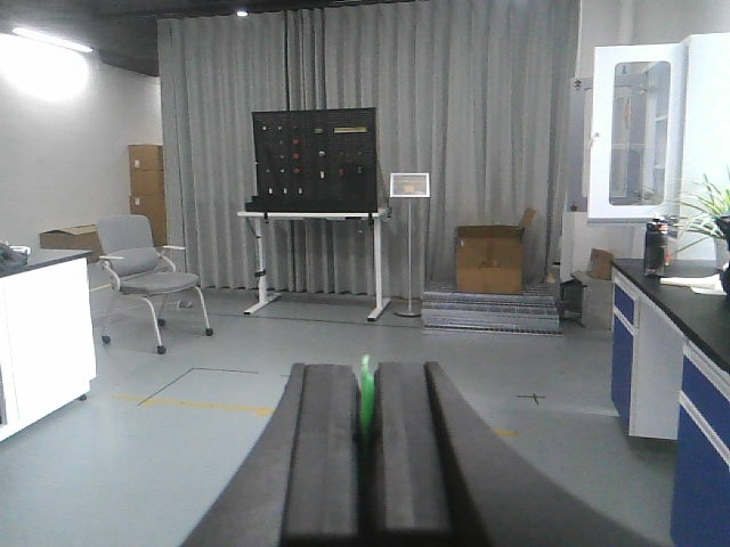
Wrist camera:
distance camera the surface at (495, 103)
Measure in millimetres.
4532mm.

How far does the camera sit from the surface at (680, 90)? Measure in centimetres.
248.0cm.

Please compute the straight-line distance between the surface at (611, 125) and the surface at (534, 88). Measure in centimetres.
205.1cm.

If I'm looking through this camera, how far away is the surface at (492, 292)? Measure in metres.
4.216m.

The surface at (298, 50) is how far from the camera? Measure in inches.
190.2in.

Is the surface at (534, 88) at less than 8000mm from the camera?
Yes.

